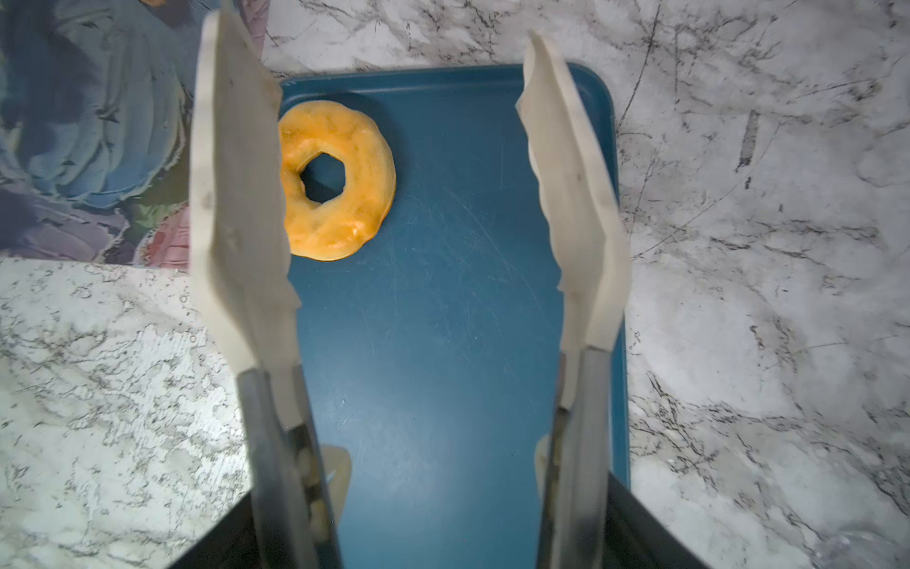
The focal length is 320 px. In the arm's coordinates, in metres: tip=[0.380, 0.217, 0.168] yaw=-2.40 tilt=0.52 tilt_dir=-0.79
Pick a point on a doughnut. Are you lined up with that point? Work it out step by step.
Doughnut: pixel (320, 127)
Spot straight below the gripper: (442, 355)
Error right in the picture ≈ -0.083 m
Error up in the picture ≈ 0.151 m
Picture right, in the arm's axes = (cos(yaw), sin(yaw)) = (cos(-2.40), sin(-2.40)) = (-0.737, -0.675)
Picture up, in the arm's axes = (-sin(yaw), cos(yaw)) = (0.675, -0.737)
Move = error right · picture right + error up · picture up = -0.083 · (-0.737, -0.675) + 0.151 · (0.675, -0.737) = (0.163, -0.055) m
Goal = tip + move = (0.380, 0.217) + (0.163, -0.055) = (0.543, 0.162) m
Length of the move = √(0.163² + (-0.055)²) = 0.172 m
Lined up (within 0.02 m)? 0.172 ≥ 0.02, so no
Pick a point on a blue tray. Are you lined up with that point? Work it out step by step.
Blue tray: pixel (431, 318)
Spot straight below the gripper: (442, 355)
Error right in the picture ≈ -0.008 m
Error up in the picture ≈ 0.027 m
Picture right, in the arm's axes = (cos(yaw), sin(yaw)) = (cos(-2.40), sin(-2.40)) = (-0.737, -0.675)
Picture up, in the arm's axes = (-sin(yaw), cos(yaw)) = (0.675, -0.737)
Move = error right · picture right + error up · picture up = -0.008 · (-0.737, -0.675) + 0.027 · (0.675, -0.737) = (0.024, -0.014) m
Goal = tip + move = (0.380, 0.217) + (0.024, -0.014) = (0.404, 0.203) m
Length of the move = √(0.024² + (-0.014)²) = 0.028 m
Lined up (within 0.02 m)? 0.028 ≥ 0.02, so no
